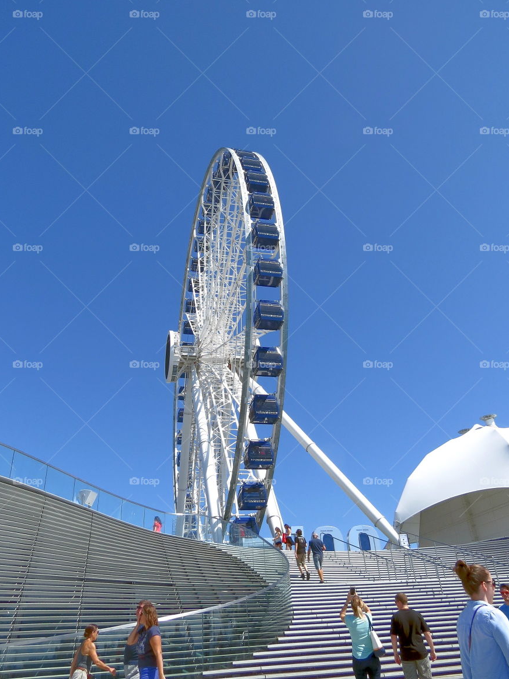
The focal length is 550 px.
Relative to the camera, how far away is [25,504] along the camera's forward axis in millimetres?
13882

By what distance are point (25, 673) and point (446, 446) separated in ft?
134

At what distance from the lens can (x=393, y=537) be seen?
26.7m

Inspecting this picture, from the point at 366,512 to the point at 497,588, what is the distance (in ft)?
47.7

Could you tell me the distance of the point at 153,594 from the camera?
12100mm

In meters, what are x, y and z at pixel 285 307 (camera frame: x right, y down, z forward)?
(1.26, -1.33, 22.77)

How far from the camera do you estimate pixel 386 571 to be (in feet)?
58.9

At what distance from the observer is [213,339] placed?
89.8ft

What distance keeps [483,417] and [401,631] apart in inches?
1634

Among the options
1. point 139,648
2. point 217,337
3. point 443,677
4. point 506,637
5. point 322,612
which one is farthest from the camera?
point 217,337

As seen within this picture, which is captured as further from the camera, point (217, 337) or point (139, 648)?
point (217, 337)

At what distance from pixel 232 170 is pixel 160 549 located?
18.3m

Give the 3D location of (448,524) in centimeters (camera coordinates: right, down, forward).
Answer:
(1367, 1302, 3928)

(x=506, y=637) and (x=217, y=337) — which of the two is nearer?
(x=506, y=637)

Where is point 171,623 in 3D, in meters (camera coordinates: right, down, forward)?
(-1.10, 3.73, 7.32)

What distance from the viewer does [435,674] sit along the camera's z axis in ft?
26.5

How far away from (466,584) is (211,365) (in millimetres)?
24601

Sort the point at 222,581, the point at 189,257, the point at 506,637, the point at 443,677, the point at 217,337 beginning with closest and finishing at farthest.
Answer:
the point at 506,637 → the point at 443,677 → the point at 222,581 → the point at 217,337 → the point at 189,257

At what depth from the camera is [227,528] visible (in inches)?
664

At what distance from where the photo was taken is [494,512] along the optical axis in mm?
36741

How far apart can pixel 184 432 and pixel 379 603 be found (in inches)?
667

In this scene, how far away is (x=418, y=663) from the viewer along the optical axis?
19.6 ft

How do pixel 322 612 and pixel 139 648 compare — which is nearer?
pixel 139 648
